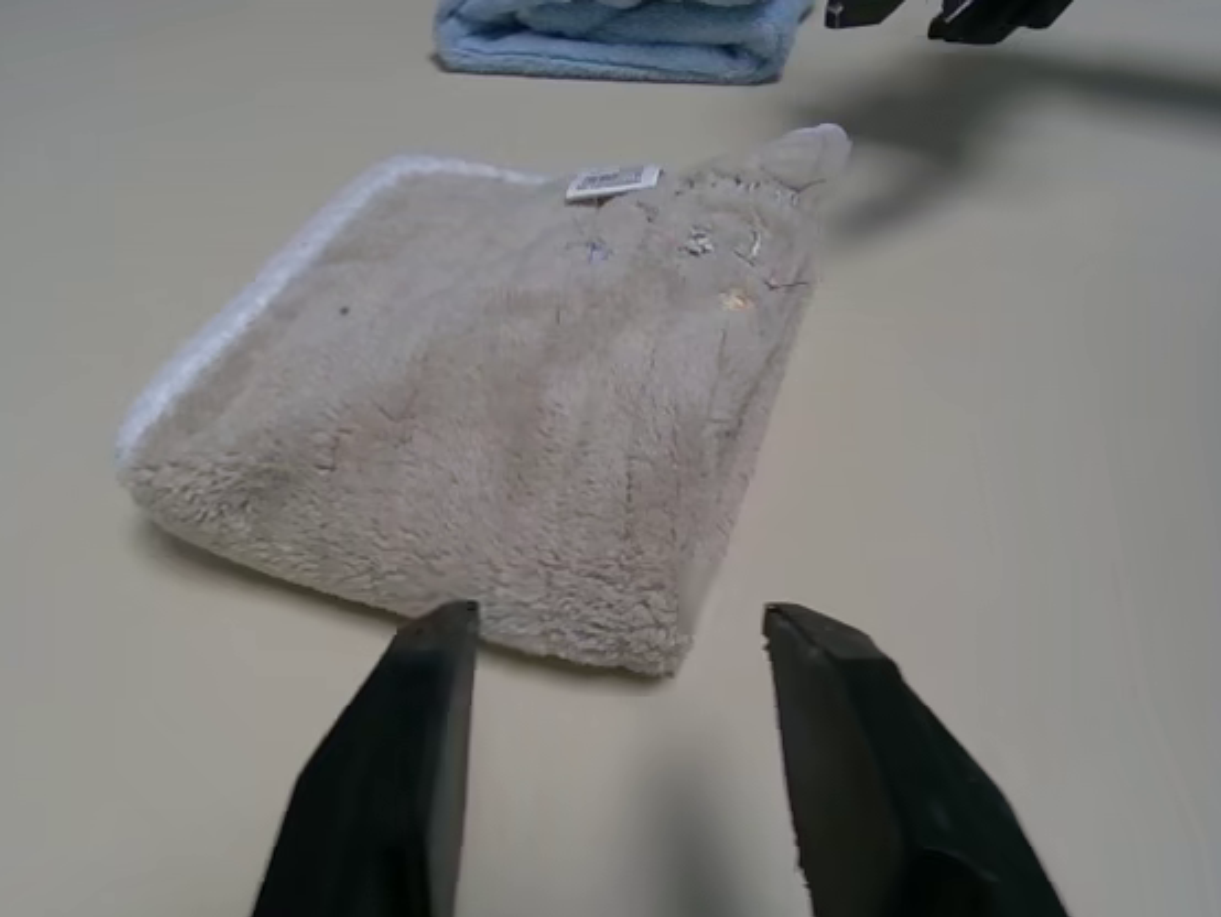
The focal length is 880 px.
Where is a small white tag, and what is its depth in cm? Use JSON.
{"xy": [618, 181], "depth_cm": 24.7}
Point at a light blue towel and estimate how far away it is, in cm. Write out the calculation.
Pixel: (717, 42)
Opposite edges: (437, 41), (792, 41)
Apparent size = 792 - 437 = 355 px
Real size ≈ 16.7 cm
Distance = focal length · real size / apparent size = 880 · 16.7 / 355 = 41.4 cm
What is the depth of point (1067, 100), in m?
0.35
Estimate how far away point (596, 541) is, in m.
0.17
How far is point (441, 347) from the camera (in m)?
0.20
